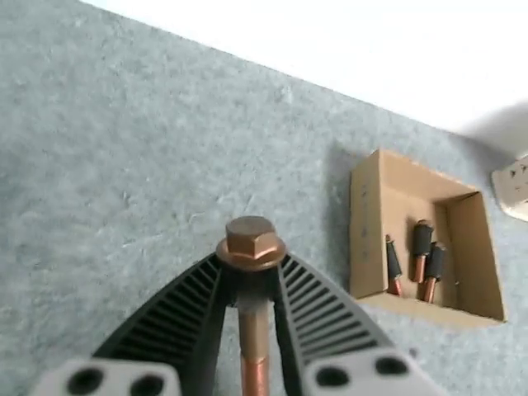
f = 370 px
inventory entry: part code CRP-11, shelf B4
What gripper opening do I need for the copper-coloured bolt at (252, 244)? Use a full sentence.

The physical width of the copper-coloured bolt at (252, 244) comes out to 1.9 centimetres.

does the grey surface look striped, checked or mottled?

mottled

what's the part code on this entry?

it's CRP-11

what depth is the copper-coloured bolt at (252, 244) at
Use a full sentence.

The copper-coloured bolt at (252, 244) is at a depth of 11.4 centimetres.

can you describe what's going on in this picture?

a black ridged gripper is holding a copper-brown piece with a hex-shaped head above a grey surface. off to the right there's an open cardboard box with some small dark and copper-coloured pieces in it. a white area fills the top right, with part of a pale object at the edge.

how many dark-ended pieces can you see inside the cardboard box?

there are three of them in the box.

